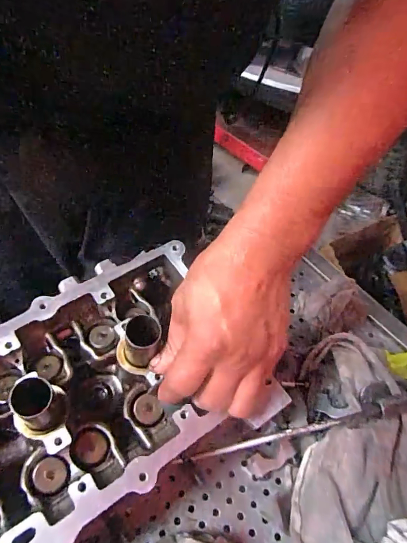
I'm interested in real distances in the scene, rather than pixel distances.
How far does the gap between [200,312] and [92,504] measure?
0.148 metres

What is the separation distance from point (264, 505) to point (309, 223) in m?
0.273

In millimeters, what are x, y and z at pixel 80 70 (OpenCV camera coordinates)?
(-121, -196, 387)

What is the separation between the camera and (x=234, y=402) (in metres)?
0.288

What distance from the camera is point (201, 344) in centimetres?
25.5

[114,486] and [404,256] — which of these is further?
[404,256]

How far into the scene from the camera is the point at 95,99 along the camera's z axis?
1.333ft

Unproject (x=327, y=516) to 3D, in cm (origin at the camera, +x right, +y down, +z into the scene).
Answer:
(10.1, 20.1, 33.1)

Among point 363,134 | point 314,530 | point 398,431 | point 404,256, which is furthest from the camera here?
point 404,256

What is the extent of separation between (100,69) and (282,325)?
30.7cm

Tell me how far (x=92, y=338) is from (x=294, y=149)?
8.77 inches

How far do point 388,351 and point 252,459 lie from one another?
0.207 m

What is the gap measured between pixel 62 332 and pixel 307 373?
259mm

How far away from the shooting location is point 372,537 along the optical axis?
337mm

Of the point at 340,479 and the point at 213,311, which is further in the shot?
the point at 340,479

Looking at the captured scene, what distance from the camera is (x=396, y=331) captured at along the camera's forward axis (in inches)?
18.74

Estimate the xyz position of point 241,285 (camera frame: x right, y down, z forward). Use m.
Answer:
(0.024, 0.009, 0.263)

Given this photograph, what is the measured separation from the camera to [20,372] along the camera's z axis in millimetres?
310

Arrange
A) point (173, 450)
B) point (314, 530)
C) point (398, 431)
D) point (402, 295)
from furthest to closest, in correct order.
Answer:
point (402, 295) → point (398, 431) → point (314, 530) → point (173, 450)

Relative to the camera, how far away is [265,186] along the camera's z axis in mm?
267

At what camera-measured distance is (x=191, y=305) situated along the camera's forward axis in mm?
268

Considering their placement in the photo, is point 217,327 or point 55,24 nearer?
point 217,327

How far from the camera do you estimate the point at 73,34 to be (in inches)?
14.58
